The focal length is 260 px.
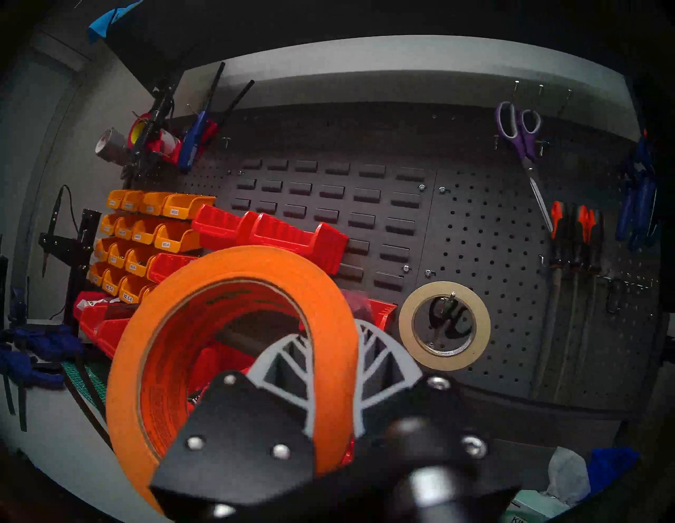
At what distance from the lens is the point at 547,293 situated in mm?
367

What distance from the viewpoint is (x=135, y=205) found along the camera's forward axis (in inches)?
23.83

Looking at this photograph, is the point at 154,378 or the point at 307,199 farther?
the point at 307,199

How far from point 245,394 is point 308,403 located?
19mm

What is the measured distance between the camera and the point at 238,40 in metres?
0.599

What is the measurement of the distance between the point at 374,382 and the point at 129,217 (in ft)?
2.739

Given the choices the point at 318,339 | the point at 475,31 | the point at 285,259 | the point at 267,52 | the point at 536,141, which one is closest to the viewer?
the point at 318,339

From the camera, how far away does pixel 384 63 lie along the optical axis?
64.0cm

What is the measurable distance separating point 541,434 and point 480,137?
526 millimetres

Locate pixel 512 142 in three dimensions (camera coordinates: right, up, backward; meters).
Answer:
(0.260, 0.170, -0.333)

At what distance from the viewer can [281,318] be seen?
1.679 feet

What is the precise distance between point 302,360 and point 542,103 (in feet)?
2.491

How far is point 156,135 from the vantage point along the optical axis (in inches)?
21.96

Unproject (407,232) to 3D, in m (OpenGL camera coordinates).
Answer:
(0.133, 0.048, -0.455)

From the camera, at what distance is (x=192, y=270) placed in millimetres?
124

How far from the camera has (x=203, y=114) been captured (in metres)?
0.526

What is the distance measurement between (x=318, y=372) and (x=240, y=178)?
59.6 cm

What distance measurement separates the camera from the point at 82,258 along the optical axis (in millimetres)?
560

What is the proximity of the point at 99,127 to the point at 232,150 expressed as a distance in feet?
4.738

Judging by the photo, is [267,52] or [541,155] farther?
[267,52]

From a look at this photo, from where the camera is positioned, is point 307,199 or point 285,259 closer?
point 285,259

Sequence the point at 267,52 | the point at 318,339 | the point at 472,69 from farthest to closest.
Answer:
the point at 267,52 > the point at 472,69 > the point at 318,339

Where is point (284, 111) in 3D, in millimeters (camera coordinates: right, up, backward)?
(-116, 352, -582)
